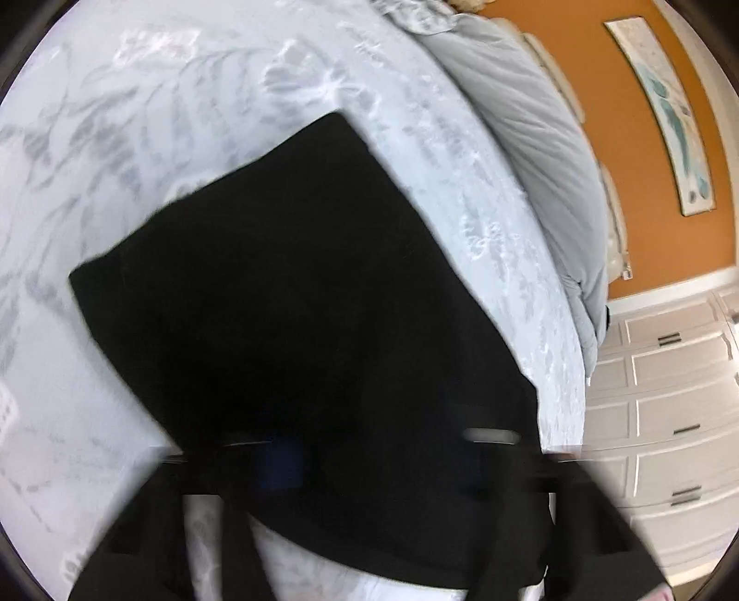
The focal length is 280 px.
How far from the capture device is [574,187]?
1.968 ft

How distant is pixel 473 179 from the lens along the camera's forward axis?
375 mm

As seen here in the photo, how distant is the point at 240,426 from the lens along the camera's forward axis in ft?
0.323

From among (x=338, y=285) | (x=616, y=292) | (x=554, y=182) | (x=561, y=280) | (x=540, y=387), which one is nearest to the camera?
(x=338, y=285)

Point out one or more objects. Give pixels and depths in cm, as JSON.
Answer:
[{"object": "rolled grey duvet", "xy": [531, 153], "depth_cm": 59.7}, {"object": "black pants", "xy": [296, 301], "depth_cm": 12.5}]

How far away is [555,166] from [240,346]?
837 mm

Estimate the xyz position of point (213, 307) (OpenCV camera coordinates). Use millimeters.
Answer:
(-63, -2, 102)

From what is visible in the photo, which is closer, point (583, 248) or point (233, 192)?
point (233, 192)

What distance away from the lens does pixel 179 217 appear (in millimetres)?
97

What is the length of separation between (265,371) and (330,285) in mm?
53

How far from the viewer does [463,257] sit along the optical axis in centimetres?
28.0

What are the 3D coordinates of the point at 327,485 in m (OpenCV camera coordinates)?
(-0.021, 0.082, 0.116)

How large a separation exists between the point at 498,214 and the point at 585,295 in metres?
0.797

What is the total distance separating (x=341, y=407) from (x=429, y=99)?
1.496 ft

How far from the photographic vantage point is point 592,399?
1.499 metres

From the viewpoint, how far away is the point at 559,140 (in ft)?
1.770

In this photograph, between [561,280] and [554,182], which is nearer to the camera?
[554,182]

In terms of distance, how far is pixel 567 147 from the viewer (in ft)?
1.782
